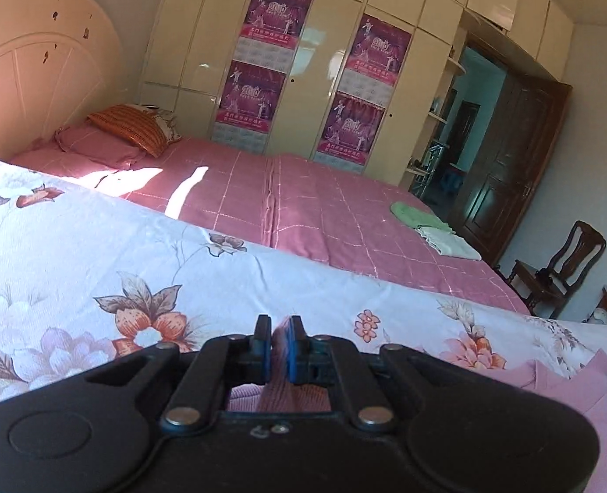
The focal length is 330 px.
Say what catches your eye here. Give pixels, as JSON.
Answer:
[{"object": "garment", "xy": [573, 390]}, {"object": "cream headboard", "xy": [16, 70]}]

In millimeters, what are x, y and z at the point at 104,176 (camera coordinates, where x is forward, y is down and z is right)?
(905, -231, -647)

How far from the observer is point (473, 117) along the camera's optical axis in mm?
4906

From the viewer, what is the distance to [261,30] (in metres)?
1.825

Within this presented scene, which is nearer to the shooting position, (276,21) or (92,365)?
(92,365)

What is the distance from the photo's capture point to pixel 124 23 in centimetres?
129.4

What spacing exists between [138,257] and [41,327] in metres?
0.101

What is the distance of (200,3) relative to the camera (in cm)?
165.4

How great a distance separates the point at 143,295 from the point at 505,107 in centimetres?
364.9

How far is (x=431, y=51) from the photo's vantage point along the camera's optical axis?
1977 millimetres

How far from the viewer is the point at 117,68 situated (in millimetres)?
1367

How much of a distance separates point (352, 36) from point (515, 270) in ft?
6.878

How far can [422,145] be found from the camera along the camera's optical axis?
2.679m

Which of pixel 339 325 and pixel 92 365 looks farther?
pixel 339 325

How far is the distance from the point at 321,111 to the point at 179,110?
1.003m

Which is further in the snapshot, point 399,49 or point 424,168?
point 424,168

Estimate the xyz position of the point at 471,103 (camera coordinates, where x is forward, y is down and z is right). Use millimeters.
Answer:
(4983, -2581, 3118)

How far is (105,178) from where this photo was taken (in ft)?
2.940
